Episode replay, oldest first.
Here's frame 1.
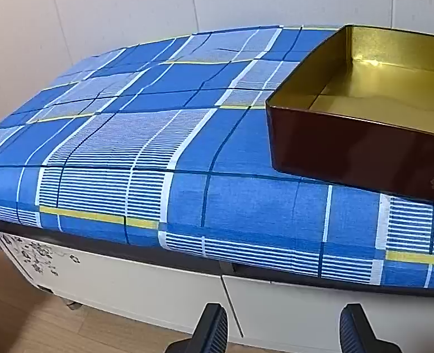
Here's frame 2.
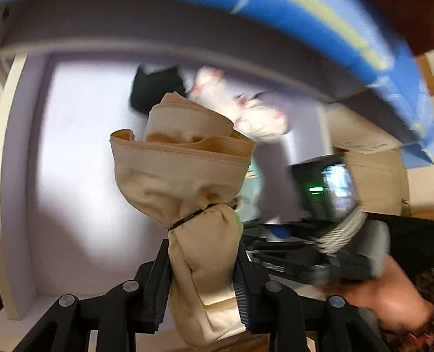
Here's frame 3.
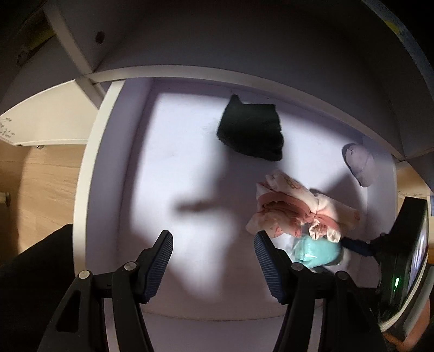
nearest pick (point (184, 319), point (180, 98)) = Point (184, 319)
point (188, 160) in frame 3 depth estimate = 9.0 in
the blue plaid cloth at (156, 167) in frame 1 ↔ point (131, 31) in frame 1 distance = 23.5 in
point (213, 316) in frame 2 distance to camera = 3.7 in
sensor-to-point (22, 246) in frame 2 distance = 7.2 in
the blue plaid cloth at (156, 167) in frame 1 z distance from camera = 11.9 in
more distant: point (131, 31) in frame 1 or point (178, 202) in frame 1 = Point (131, 31) in frame 1
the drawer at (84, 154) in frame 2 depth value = 10.0 in
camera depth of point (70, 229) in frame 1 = 13.4 in
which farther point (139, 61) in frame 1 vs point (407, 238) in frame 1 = Point (139, 61) in frame 1
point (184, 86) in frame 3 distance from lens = 10.1 in
